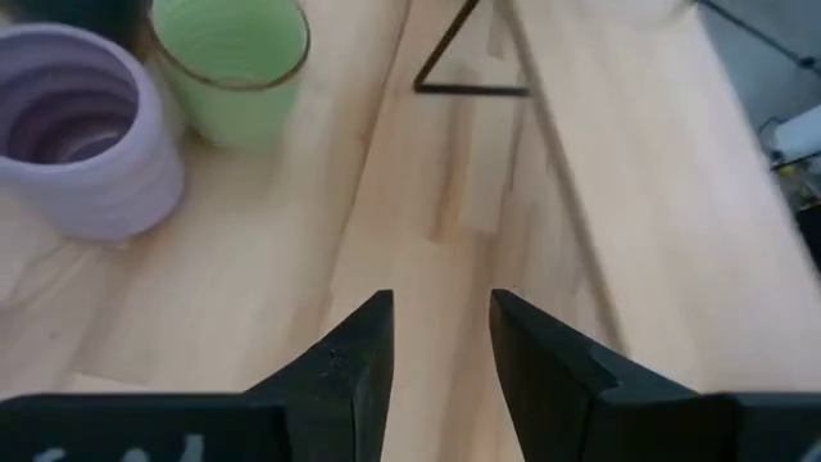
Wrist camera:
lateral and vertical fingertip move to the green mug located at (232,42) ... left by 5.0 in / up by 3.1 in
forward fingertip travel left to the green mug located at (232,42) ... 8.1 in
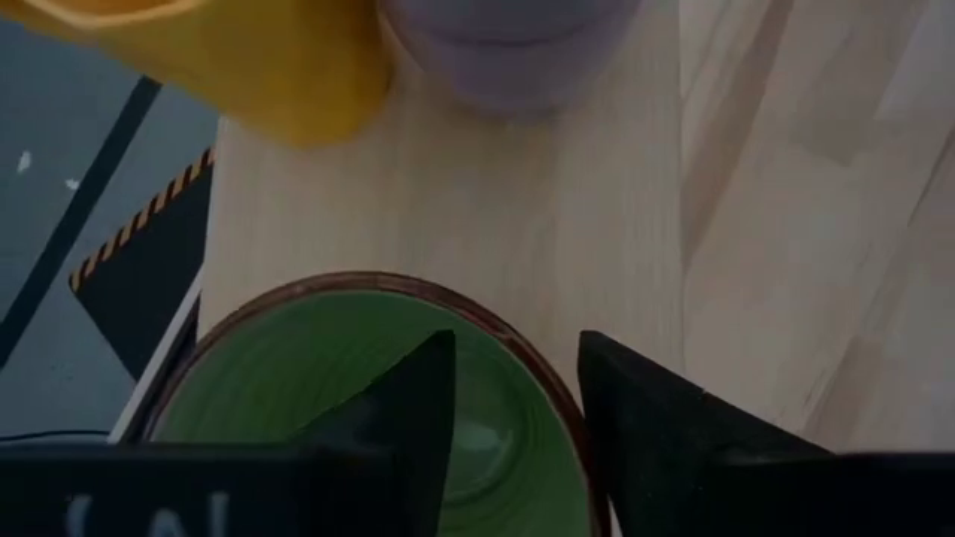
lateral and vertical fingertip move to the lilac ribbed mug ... left by 0.0 in / up by 2.6 in
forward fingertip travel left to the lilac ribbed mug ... 1.6 in
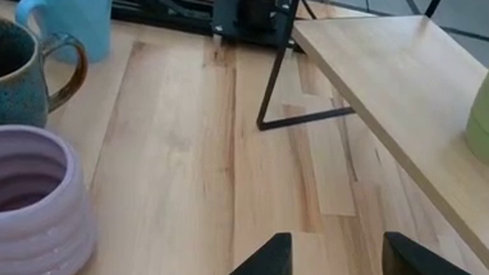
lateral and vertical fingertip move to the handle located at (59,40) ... left by 9.1 in / up by 1.6 in
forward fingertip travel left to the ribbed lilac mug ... 7.7 in
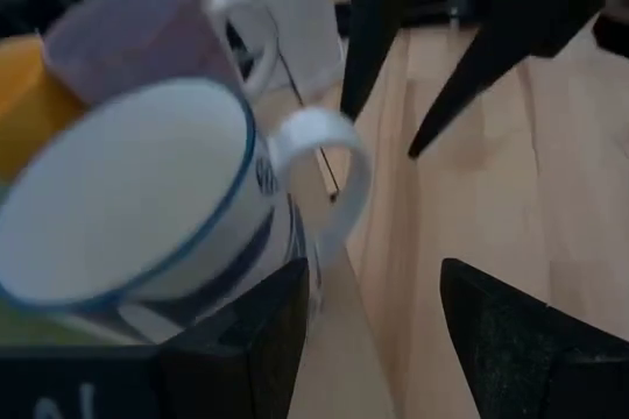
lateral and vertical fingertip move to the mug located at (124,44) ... left by 4.5 in / up by 2.7 in
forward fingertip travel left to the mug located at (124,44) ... 3.6 in
